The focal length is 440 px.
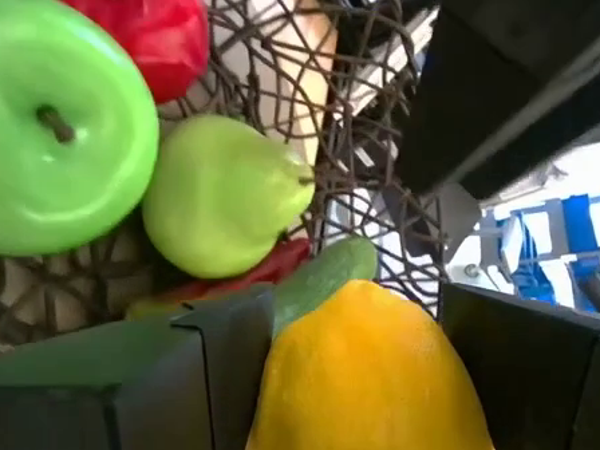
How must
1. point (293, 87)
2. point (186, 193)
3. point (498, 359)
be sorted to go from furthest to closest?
point (293, 87) → point (186, 193) → point (498, 359)

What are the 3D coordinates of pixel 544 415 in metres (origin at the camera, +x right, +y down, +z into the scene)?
(0.043, 0.034, 0.075)

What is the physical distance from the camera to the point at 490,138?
92mm

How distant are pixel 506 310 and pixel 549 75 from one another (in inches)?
1.84

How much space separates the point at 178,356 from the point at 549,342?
0.063 metres

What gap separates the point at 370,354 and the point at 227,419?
0.031 meters

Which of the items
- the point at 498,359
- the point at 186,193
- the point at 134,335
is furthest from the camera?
the point at 186,193

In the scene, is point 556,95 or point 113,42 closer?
point 556,95

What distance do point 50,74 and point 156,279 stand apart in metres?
0.112

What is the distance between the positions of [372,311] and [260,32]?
25.9cm

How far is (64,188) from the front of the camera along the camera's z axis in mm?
121

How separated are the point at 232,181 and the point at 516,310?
0.115 metres

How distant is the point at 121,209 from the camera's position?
13.7cm

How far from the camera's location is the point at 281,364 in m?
0.094

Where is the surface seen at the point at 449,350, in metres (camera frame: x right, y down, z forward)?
(0.033, 0.027, 0.093)

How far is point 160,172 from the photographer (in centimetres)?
17.1

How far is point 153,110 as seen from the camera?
14.6 centimetres

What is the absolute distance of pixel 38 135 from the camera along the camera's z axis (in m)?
0.114

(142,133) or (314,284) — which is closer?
(142,133)

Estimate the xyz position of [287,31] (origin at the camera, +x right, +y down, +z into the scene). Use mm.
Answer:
(-10, -152, 340)

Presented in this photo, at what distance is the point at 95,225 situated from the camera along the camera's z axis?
0.431 ft

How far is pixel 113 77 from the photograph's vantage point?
129 mm

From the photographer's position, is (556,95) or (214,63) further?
(214,63)
